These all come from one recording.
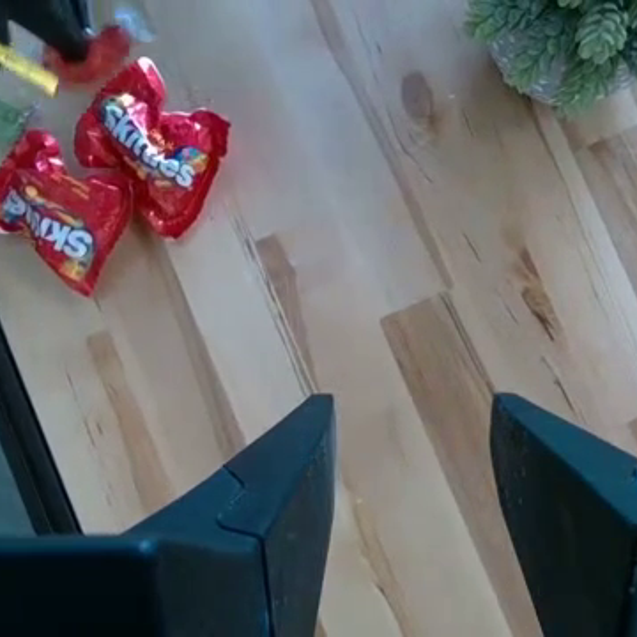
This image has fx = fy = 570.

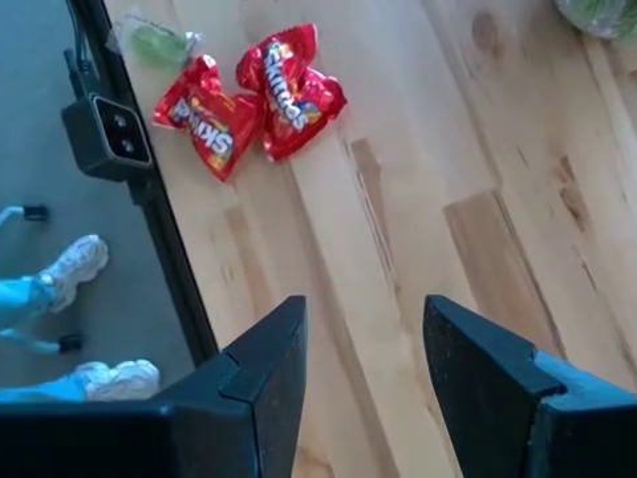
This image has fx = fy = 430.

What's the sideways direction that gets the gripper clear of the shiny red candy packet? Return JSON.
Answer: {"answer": "right"}
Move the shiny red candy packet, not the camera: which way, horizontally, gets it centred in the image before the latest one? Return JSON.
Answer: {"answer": "right"}
